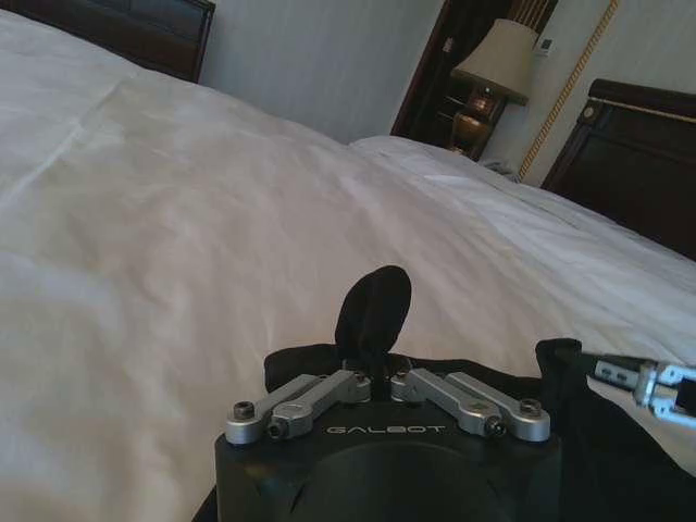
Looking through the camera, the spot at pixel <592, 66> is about 2007 mm away.
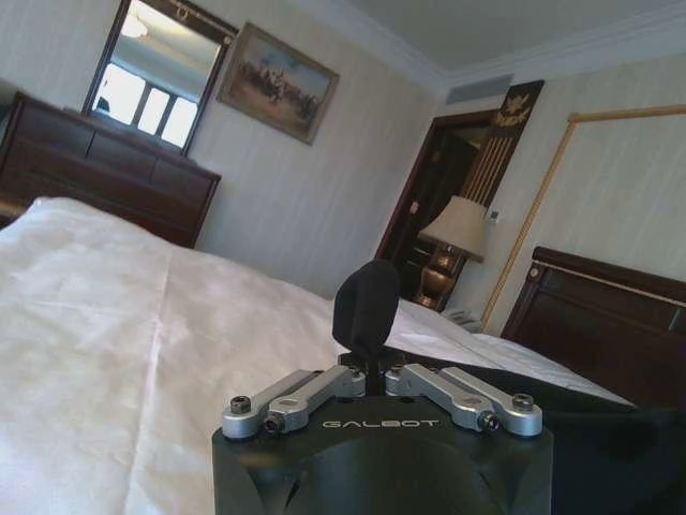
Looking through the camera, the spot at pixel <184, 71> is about 2971 mm away.
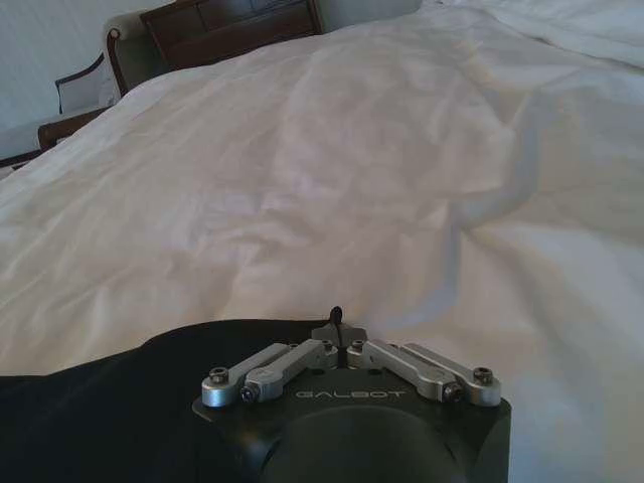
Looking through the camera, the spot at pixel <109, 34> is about 2473 mm away.
